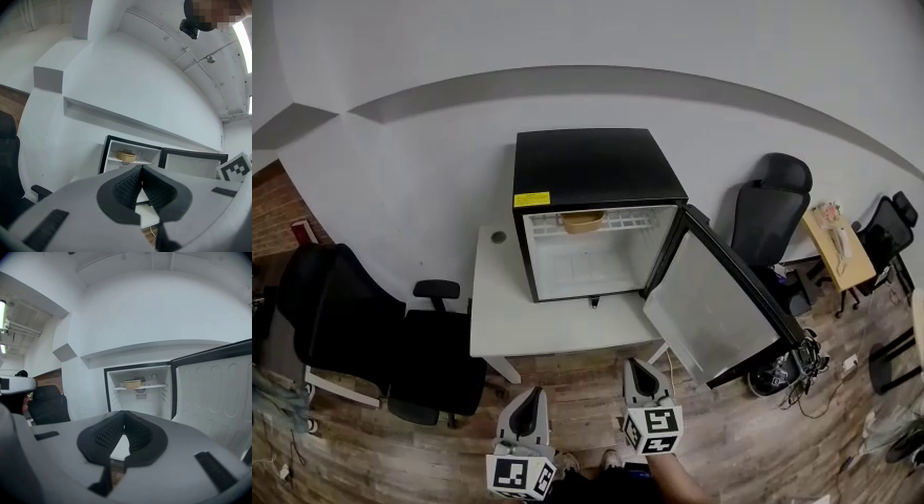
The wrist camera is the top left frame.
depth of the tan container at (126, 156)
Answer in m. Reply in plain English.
Maybe 0.482 m.

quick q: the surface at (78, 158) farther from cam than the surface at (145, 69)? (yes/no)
no

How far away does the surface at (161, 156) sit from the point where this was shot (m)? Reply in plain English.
Close to 0.507 m.

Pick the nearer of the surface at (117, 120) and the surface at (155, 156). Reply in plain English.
the surface at (155, 156)

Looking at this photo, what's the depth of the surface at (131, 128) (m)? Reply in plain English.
0.960 m.

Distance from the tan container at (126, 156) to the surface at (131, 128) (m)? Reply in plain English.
Around 0.513 m.

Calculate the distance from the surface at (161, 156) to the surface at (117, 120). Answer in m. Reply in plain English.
My estimate is 0.615 m.

